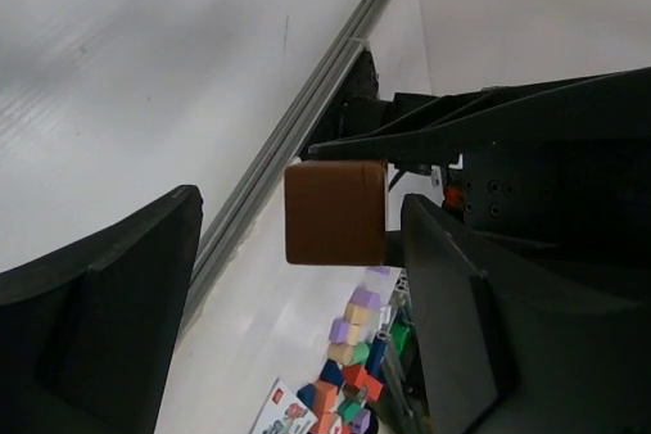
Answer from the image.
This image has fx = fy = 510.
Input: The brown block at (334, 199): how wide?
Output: Just about 3.0 centimeters.
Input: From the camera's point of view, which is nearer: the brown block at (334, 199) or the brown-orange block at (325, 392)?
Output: The brown block.
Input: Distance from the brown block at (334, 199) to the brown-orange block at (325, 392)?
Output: 65.0 centimeters
